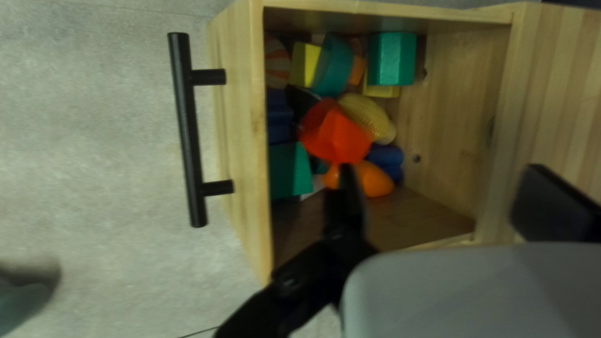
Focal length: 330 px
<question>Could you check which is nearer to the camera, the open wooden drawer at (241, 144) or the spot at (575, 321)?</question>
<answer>The spot at (575, 321).</answer>
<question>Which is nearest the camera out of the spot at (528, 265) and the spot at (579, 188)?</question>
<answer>The spot at (528, 265).</answer>
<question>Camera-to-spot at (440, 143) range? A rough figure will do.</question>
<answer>Roughly 29 centimeters.</answer>
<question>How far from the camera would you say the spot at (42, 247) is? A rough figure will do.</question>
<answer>Roughly 27 centimeters.</answer>
